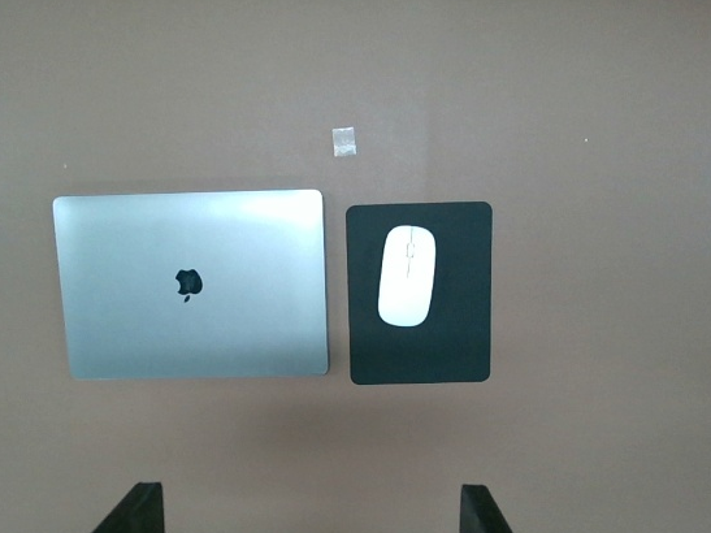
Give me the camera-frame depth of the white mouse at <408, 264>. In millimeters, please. 569 millimeters.
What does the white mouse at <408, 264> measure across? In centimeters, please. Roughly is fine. 6 centimeters.
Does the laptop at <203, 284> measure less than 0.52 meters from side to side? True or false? True.
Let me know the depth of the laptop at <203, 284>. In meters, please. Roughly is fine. 0.57 meters.
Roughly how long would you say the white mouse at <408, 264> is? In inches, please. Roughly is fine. 4 inches.
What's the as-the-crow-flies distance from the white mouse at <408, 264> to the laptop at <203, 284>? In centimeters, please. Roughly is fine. 23 centimeters.
